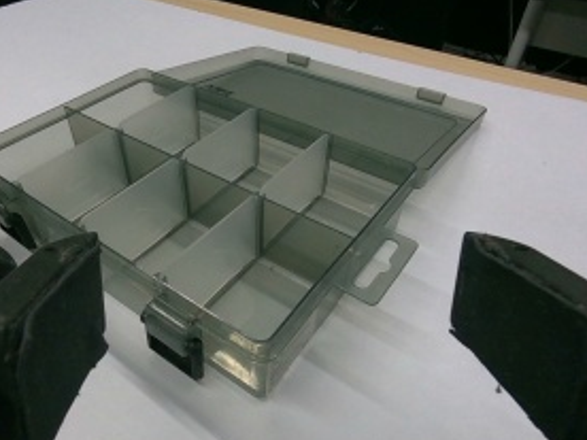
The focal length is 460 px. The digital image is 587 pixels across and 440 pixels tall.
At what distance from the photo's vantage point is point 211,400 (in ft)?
0.580

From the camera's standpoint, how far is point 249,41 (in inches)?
17.94

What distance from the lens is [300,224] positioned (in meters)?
0.203

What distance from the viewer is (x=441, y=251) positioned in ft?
0.812

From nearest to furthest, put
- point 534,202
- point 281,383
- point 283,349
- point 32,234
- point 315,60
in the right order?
point 283,349 < point 281,383 < point 32,234 < point 534,202 < point 315,60

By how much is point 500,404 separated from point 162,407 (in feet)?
0.429

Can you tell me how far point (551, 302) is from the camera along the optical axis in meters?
0.074

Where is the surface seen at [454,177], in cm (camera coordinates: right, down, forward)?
(9.7, -2.6, 29.7)

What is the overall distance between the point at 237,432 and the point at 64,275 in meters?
0.121

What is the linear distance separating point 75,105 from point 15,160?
0.051 metres

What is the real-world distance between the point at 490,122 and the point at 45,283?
1.131ft

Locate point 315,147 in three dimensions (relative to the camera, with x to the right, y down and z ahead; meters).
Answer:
(0.011, -0.037, 0.242)

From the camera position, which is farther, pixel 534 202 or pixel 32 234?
pixel 534 202

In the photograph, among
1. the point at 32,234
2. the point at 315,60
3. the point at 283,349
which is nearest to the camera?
the point at 283,349

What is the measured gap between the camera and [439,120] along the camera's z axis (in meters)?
0.342

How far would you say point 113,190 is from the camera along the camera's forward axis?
0.845 feet

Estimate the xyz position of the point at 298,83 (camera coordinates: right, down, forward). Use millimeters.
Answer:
(3, -110, 379)

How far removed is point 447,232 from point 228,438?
15.9cm

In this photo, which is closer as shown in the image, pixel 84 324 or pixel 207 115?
pixel 84 324

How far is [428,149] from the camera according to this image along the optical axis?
31.0 centimetres

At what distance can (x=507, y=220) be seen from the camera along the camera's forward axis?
270 mm

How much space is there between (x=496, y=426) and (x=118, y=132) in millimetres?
221

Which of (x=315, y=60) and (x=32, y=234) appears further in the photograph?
(x=315, y=60)
